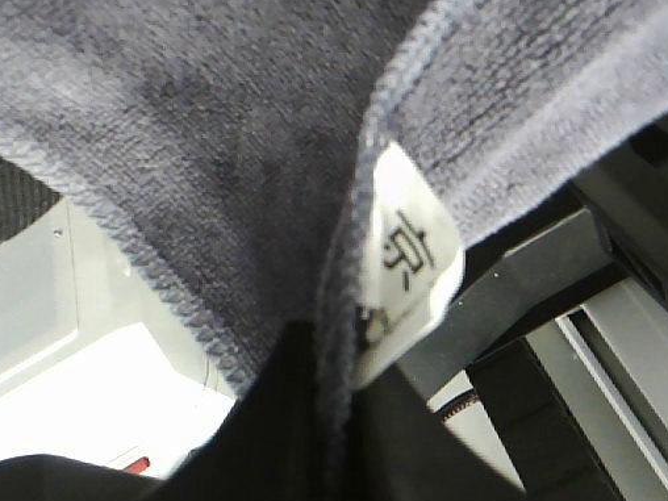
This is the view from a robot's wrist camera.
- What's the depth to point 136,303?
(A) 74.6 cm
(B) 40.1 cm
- (A) 74.6 cm
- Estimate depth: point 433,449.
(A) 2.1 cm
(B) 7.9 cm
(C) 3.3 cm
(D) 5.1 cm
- (B) 7.9 cm
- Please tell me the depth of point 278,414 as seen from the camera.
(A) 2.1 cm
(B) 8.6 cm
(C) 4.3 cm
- (B) 8.6 cm
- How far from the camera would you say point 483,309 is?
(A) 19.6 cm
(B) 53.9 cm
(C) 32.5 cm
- (C) 32.5 cm
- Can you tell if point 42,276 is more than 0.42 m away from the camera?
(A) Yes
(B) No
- (A) Yes
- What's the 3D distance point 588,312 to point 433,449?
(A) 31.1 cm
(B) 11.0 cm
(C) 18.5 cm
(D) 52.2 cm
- (A) 31.1 cm
